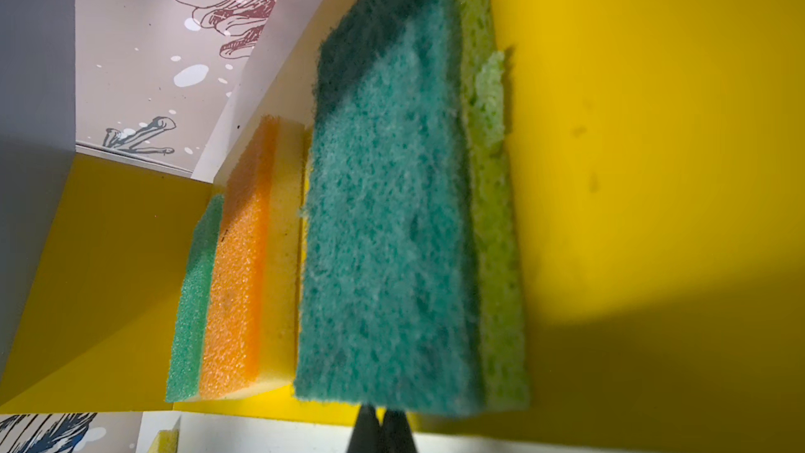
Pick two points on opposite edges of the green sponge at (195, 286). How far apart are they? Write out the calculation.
Physical size ≈ 11.9 cm
Opposite edges: (181, 401), (206, 207)
Size in the image = sqrt((206 - 181)^2 + (401 - 207)^2) = 196 px
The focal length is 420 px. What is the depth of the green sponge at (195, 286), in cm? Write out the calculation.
Depth = focal length * physical size / size in the image = 420 * 11.9 / 196 = 25.5 cm
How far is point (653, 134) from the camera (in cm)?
6.7
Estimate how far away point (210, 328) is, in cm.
20.8
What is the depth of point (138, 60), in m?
0.549
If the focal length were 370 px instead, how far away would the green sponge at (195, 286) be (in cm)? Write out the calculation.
Depth = focal length * physical size / size in the image = 370 * 11.9 / 196 = 22.5 cm
